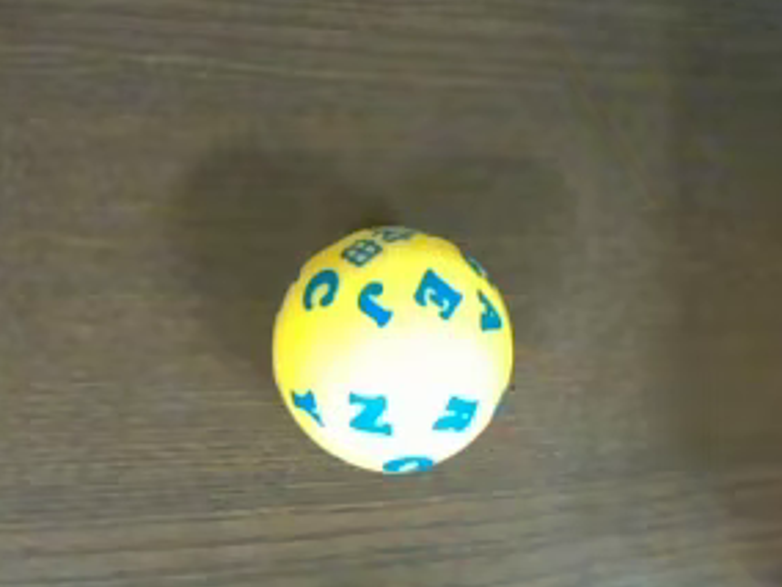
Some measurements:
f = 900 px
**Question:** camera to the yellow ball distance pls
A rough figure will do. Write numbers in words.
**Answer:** Twenty-two centimetres

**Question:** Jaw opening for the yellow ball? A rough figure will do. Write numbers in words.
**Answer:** Six centimetres

